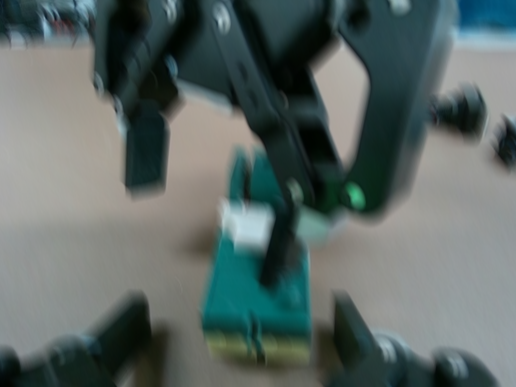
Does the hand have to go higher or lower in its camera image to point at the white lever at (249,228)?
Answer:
Up
